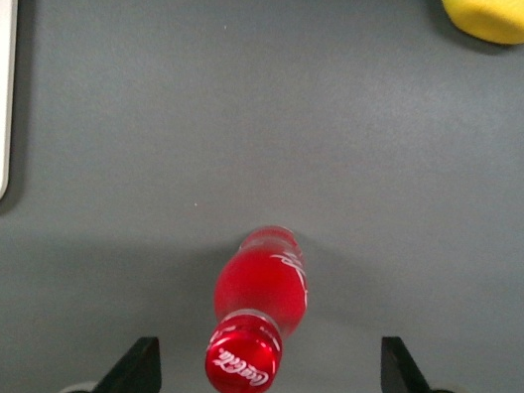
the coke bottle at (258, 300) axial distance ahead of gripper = 2 cm
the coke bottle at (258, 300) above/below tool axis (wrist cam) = up: 1 cm
